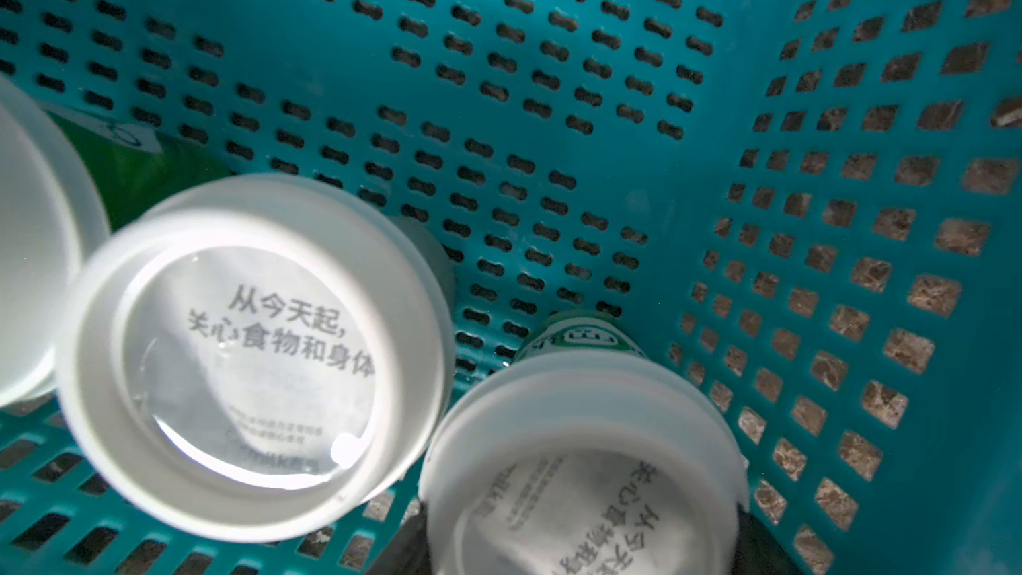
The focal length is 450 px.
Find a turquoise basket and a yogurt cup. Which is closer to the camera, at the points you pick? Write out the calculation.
Turquoise basket: at (817, 114), depth ≈ 12.0 cm
Yogurt cup: at (583, 481), depth ≈ 9.1 cm
Comparison: 9.1 < 12.0
Closer to the camera: yogurt cup
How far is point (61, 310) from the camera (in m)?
0.089
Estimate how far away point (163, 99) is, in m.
0.148
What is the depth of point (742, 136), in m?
0.148
